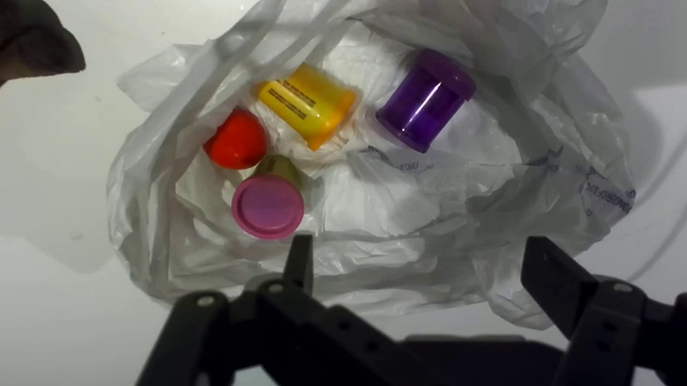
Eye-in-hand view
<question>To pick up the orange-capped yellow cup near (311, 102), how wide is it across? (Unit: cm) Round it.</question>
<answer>5 cm.</answer>
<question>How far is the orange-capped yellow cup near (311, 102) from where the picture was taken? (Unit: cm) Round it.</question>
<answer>25 cm.</answer>
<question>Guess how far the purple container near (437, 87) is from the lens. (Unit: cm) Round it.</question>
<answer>26 cm.</answer>
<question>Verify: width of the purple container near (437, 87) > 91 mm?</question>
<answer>No.</answer>
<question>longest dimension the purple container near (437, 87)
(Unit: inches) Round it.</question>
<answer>2 in.</answer>
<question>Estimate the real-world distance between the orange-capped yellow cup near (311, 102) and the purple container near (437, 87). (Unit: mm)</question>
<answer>83 mm.</answer>
